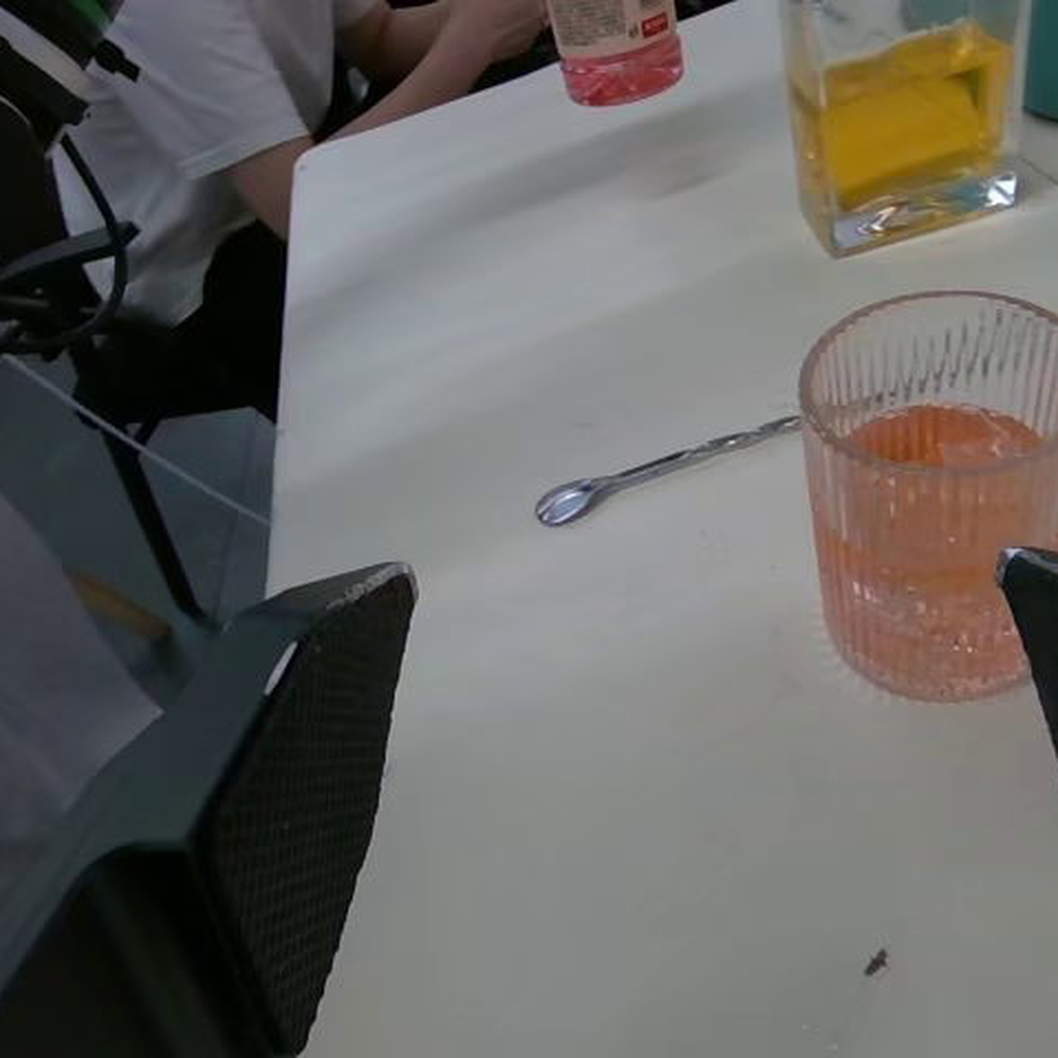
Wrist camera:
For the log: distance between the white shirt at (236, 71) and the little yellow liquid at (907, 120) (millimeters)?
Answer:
741 mm.
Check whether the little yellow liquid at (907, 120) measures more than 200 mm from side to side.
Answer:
No.
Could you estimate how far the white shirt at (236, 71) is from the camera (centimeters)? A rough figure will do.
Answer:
85 cm.
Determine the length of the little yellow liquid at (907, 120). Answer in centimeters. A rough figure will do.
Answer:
9 cm.
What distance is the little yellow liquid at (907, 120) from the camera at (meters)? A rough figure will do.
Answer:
0.38 m.
